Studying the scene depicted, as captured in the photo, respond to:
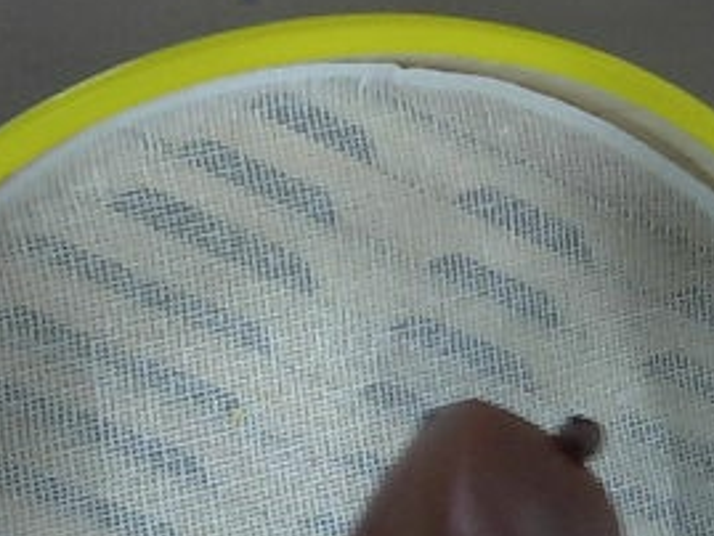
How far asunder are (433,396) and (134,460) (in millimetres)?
58

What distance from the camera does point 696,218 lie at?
238 millimetres

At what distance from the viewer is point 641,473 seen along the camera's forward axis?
24.8cm

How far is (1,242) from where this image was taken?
0.223m

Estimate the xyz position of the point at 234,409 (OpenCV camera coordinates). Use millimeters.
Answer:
(-23, 27, 236)

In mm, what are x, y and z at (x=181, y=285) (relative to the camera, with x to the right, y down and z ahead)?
(-33, 3, 233)

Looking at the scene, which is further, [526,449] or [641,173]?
[641,173]

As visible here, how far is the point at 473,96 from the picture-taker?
0.237 m

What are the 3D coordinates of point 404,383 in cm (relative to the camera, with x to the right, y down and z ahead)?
(0.9, 2.3, 24.1)

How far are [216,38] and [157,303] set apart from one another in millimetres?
53

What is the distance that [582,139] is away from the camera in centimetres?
23.7

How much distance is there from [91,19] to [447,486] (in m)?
0.187

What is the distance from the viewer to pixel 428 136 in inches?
9.38

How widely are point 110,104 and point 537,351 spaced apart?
0.314 ft

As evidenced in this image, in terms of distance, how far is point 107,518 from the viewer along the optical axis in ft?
0.766

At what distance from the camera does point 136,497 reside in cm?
23.4

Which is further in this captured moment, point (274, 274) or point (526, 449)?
point (274, 274)

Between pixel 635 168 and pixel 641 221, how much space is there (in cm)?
1.2

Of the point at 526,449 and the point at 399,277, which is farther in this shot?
the point at 399,277

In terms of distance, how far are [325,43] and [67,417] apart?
0.084m

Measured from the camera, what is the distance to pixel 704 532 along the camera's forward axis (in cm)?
24.9
